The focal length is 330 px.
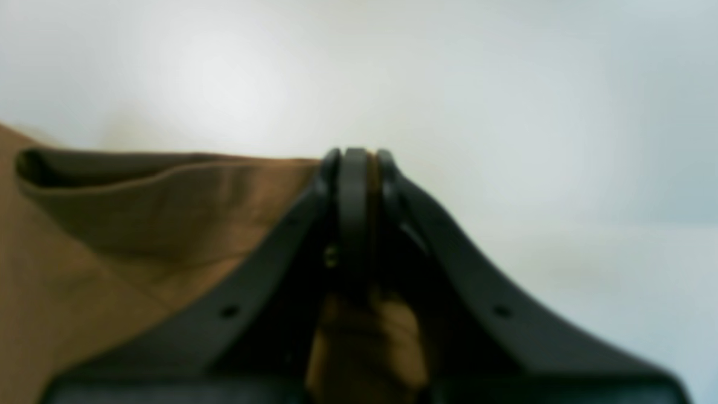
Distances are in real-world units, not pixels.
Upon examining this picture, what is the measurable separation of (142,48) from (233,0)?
0.040m

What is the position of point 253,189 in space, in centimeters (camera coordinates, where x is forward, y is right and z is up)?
(12.1, -3.8, 0.4)

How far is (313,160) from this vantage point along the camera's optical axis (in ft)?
0.409

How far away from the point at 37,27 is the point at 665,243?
25.7cm

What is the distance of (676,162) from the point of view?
12.4cm

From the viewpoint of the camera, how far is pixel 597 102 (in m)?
0.127

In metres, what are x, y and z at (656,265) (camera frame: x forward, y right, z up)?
(0.119, 0.111, -0.024)

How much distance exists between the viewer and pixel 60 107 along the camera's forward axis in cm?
12.6

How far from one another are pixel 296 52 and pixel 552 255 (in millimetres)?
123

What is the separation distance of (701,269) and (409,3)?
151 millimetres

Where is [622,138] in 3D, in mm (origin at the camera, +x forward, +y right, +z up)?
(125, 103, 25)

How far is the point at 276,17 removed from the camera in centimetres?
13.1

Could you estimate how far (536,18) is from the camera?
132 millimetres

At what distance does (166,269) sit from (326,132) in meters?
0.080

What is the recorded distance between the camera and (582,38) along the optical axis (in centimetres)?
13.0

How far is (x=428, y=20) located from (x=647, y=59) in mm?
90

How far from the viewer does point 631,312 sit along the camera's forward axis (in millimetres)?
117

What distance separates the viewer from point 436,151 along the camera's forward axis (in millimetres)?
124
